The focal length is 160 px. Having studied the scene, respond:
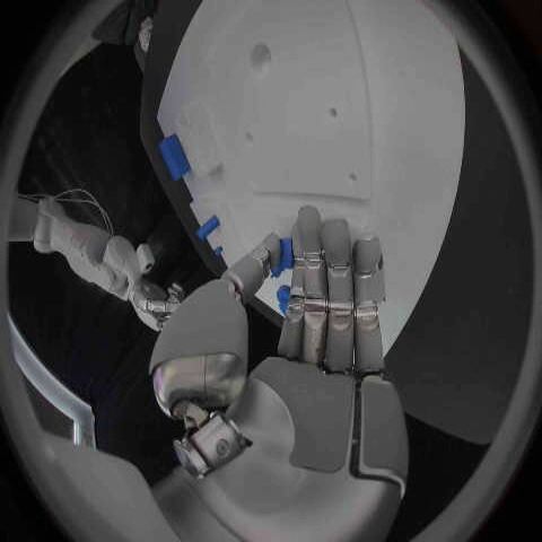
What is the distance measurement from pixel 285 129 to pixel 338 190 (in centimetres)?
4.8

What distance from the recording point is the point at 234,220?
0.221m

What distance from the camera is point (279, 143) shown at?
9.6 cm

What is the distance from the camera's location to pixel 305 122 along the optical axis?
75 millimetres

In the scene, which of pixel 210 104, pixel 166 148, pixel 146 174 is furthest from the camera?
pixel 146 174

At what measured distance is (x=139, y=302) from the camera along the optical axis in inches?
9.46

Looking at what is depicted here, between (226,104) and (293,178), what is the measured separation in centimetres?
8.5

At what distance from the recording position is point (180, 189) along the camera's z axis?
1.180 feet

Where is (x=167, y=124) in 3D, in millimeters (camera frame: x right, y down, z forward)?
(-190, -210, 190)

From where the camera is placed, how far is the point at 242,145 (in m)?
0.119

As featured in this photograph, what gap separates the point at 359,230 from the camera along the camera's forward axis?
0.312 feet

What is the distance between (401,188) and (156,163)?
0.657m

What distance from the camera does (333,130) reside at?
0.068m

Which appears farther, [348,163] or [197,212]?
[197,212]

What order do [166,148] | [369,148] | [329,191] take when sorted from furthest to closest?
[166,148]
[329,191]
[369,148]

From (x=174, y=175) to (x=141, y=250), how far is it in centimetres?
17.0

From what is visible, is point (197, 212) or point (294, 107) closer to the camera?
point (294, 107)

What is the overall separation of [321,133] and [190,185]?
0.293 meters

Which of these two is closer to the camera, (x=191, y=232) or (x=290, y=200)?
(x=290, y=200)

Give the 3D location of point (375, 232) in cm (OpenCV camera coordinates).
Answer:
(7.1, -2.2, 9.3)

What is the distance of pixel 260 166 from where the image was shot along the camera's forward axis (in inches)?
4.75

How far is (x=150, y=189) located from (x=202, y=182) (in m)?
0.610

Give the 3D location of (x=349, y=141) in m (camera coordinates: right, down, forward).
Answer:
(0.041, -0.055, 0.066)
